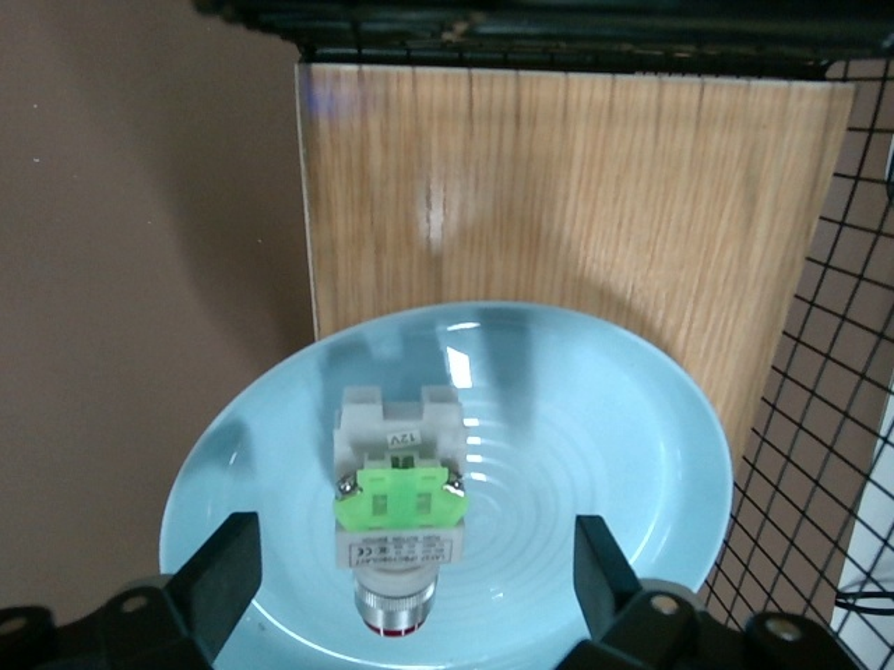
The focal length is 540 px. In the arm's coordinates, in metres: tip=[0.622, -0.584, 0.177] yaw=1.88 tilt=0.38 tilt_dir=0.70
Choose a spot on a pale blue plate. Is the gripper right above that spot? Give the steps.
Pale blue plate: pixel (588, 425)
Going straight down, the gripper lands at: (417, 545)
Gap right in the image: about 0.060 m
Gap up in the image: about 0.025 m
Image right, in the arm's axes = (cos(yaw), sin(yaw)) = (cos(1.88), sin(1.88)) = (-0.304, 0.953)
Image up, in the arm's axes = (-sin(yaw), cos(yaw)) = (-0.953, -0.304)
Move = gap right * image right + gap up * image up = 0.060 * (-0.304, 0.953) + 0.025 * (-0.953, -0.304) = (-0.042, 0.050) m
Target = tip + move = (0.622, -0.584) + (-0.042, 0.050) = (0.580, -0.534) m
Length of the move = sqrt((-0.042)^2 + 0.050^2) = 0.065 m
Lined up (within 0.02 m)? 0.065 >= 0.02, so no
